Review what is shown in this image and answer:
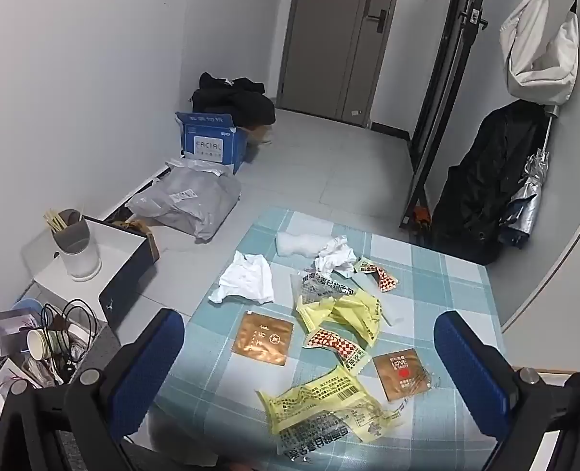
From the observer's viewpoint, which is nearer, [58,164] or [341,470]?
[341,470]

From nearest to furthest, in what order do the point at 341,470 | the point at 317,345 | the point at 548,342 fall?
the point at 341,470 < the point at 317,345 < the point at 548,342

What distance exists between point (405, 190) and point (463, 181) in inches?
40.65

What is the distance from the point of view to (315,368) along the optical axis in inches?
12.50

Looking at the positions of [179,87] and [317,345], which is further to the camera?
[179,87]

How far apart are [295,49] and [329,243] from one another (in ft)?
7.802

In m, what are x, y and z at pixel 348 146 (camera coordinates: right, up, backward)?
(0.404, 0.629, -1.995)

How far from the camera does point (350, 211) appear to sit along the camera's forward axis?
53.13 inches

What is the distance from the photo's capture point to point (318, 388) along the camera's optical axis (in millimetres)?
279

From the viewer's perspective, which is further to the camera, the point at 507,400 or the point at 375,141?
the point at 375,141

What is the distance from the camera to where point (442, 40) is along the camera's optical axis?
155.4 cm

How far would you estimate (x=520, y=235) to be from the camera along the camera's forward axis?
1.619 feet

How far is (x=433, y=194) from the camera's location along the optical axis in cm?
127.9

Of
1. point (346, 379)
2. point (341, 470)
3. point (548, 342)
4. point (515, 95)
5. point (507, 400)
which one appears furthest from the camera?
point (548, 342)

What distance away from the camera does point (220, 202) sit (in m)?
1.094

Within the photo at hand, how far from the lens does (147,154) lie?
3.673 ft

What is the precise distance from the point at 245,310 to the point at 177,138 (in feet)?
3.960

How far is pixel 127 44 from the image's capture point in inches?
29.83

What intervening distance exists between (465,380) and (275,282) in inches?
13.56

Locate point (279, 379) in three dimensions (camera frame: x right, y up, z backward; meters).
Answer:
(-0.013, -0.159, -0.302)

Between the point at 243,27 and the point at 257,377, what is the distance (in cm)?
194.5

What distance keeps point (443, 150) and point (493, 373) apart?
4.593 feet

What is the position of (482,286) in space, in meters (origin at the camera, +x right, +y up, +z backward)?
(0.341, -0.093, -0.445)
